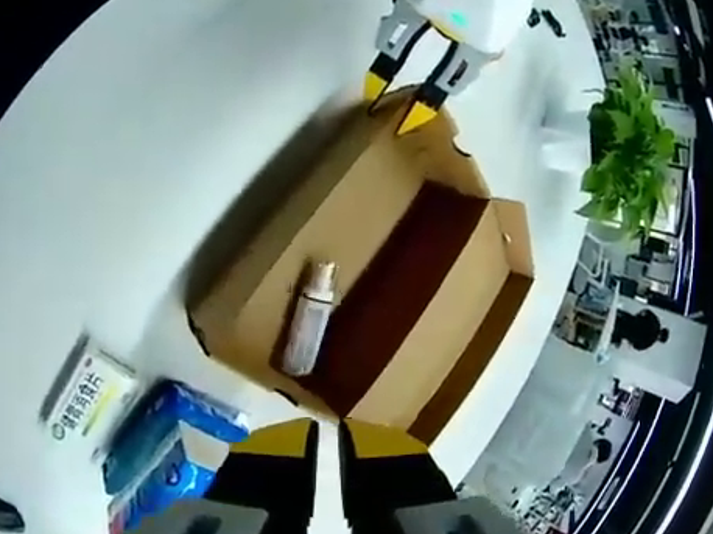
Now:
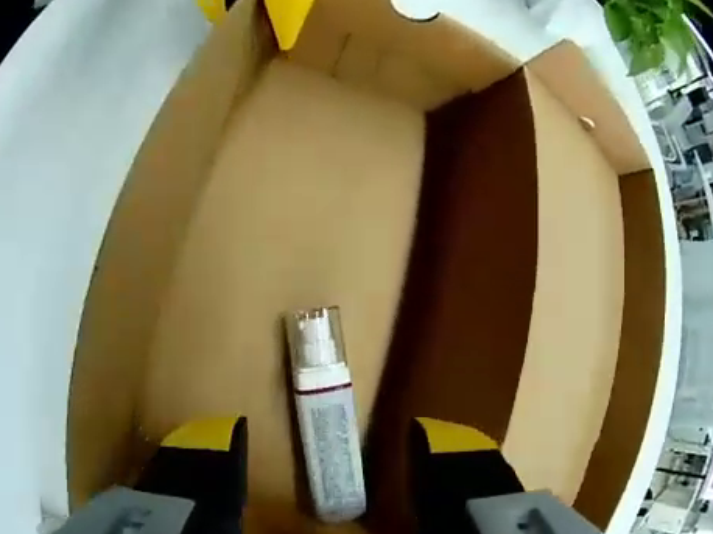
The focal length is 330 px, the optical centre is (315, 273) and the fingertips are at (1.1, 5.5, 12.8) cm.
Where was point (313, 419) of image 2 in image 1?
[307, 312]
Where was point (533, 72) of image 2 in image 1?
[493, 204]
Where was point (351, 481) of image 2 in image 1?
[310, 354]
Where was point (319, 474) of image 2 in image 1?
[294, 344]
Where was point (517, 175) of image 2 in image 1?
[451, 246]
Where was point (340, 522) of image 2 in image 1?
[288, 378]
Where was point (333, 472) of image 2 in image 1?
[301, 346]
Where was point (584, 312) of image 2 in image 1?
[447, 326]
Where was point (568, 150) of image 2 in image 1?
[485, 247]
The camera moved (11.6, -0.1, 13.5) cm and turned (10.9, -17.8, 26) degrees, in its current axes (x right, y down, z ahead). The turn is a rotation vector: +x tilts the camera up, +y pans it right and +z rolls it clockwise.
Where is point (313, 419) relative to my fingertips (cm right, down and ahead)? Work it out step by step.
Match in image 1: (307, 312)
Lens distortion: small
Corrected for the turn = (307, 312) rotated by (-10.9, 17.8, -26) degrees = (446, 355)
Disparity in x = 446 - 313 = 133 px
Pixels from centre = 446 - 315 = 131 px
Depth = (focal length * move right - pixels from centre * move ahead) / disparity = (330 * 11.6 - 131 * 13.5) / 133 = (3828 - 1768.5) / 133 = 2059.5 / 133 = 15.5 cm
Right of the camera ~ -0.1 cm
Down from the camera ~ 7.4 cm
From the fingertips = (right, down, depth) - fingertips = (-0.1, 7.4, 15.5) - (1.1, 5.5, 12.8) = (-1.2, 1.9, 2.7) cm
Would closing now pinch that exact spot? no
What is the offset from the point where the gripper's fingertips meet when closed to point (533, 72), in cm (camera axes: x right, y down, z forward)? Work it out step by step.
Match in image 1: (493, 204)
Lens distortion: too large to triangulate
Depth by eye ~ 14.3 cm
Right of the camera ~ 13.6 cm
Down from the camera ~ -12.6 cm
From the fingertips = (right, down, depth) - fingertips = (13.6, -12.6, 14.3) - (1.1, 5.5, 12.8) = (12.5, -18.1, 1.5) cm
Would closing now pinch that exact spot? no
